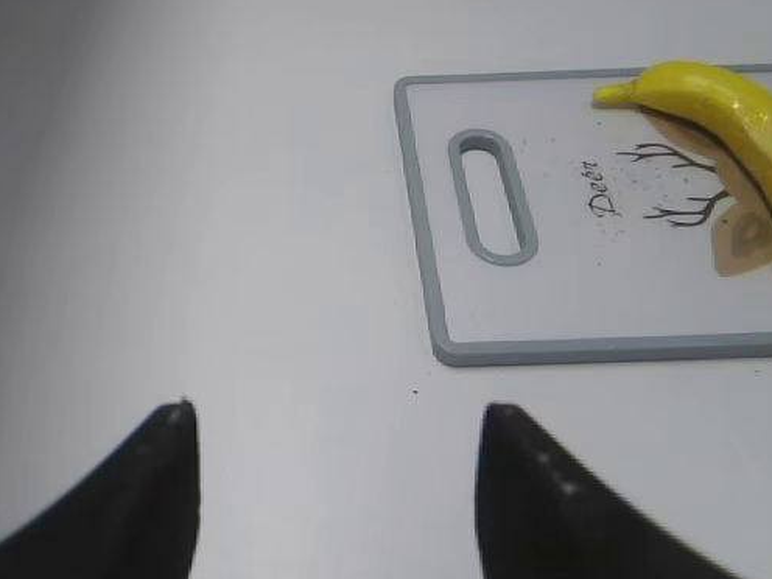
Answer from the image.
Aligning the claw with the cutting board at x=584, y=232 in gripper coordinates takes 146 millimetres right and 68 millimetres down.
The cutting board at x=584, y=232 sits 355 millimetres from the gripper's fingertips.
